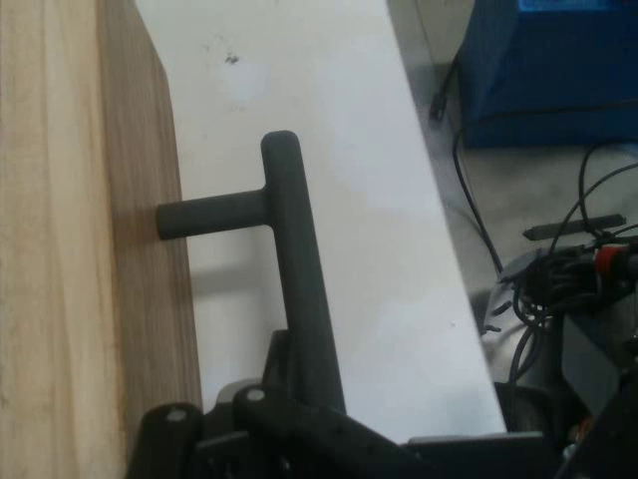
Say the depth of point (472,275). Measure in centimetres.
Approximately 86.4 cm
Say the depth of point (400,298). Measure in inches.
Approximately 11.0 in
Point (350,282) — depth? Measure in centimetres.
Approximately 28.2 cm
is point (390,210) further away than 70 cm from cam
No
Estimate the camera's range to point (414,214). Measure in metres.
Approximately 0.292 m
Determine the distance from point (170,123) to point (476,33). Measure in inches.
Approximately 25.6 in
